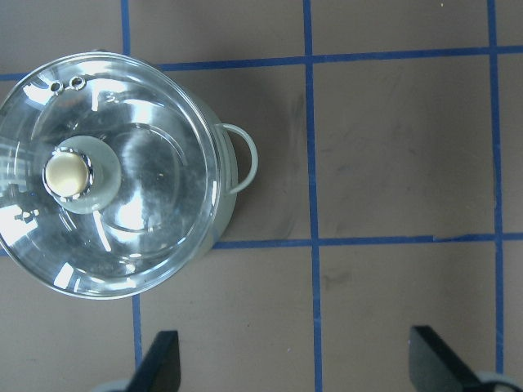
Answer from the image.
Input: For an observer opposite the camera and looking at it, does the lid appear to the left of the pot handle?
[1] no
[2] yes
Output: 1
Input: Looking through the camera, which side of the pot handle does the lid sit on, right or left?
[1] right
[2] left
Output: 2
